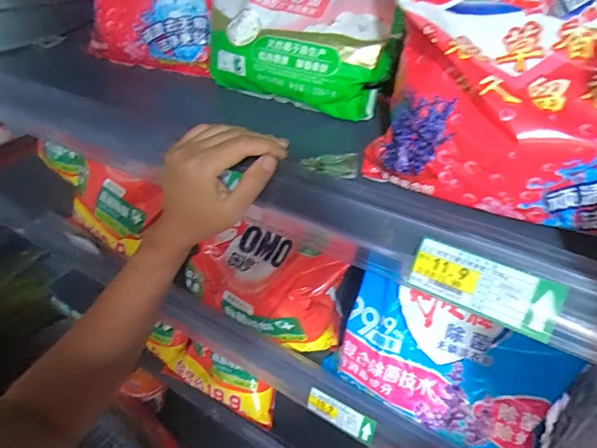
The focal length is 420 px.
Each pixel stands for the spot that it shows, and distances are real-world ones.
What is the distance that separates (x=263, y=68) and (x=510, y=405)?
0.43m

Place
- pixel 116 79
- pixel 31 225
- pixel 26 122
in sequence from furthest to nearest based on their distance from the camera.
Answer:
pixel 31 225 → pixel 116 79 → pixel 26 122

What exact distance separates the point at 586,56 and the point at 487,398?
0.35m

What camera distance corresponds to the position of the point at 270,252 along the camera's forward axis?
1.868ft

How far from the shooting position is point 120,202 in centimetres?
70.4

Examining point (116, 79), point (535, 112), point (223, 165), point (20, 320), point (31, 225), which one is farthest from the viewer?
point (20, 320)

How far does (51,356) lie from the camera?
1.202ft

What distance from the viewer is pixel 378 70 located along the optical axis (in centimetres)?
40.2

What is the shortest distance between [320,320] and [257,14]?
1.226 ft

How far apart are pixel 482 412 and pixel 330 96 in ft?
1.19

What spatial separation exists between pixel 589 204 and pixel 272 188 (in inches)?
8.98

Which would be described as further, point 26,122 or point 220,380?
point 220,380

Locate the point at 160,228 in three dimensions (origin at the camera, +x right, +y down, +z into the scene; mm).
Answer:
(-121, 4, 366)

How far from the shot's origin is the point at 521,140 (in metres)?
0.26

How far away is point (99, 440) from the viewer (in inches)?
47.44

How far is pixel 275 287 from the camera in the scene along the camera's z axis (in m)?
0.54

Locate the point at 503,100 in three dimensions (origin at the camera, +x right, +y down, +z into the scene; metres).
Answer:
(0.127, -0.077, 0.260)

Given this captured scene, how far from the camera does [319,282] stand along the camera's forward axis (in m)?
0.53

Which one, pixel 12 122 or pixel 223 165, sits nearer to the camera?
pixel 223 165

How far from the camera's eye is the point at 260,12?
44.3 centimetres

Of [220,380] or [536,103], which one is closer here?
[536,103]

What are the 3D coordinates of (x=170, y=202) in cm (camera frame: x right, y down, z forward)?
(-11.0, -1.9, 36.0)

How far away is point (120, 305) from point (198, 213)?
4.30 inches
